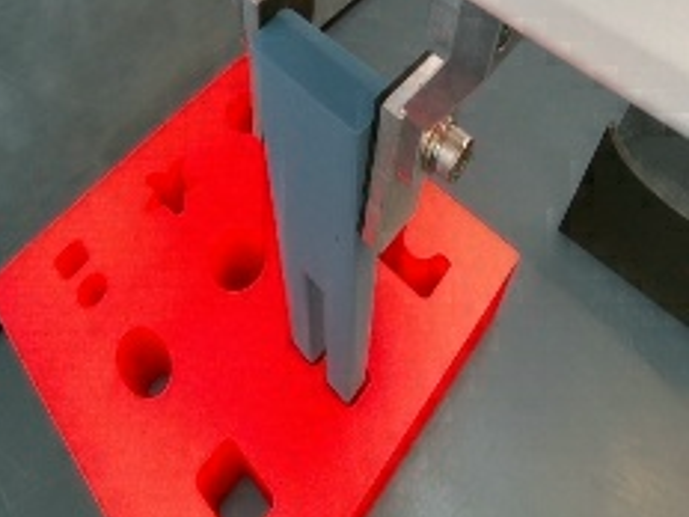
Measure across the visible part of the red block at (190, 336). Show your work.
Real size ≈ 23.4 cm
Endpoints: (40, 237), (390, 467)
Size in the image = √((390 - 40)² + (467 - 237)²) = 419 px
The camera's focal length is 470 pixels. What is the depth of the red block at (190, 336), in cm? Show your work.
Distance = focal length × real size / size in the image = 470 × 23.4 / 419 = 26.2 cm
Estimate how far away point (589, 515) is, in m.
0.248
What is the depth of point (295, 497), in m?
0.217
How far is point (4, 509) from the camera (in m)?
0.271
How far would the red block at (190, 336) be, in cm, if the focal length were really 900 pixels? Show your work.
Distance = focal length × real size / size in the image = 900 × 23.4 / 419 = 50.3 cm
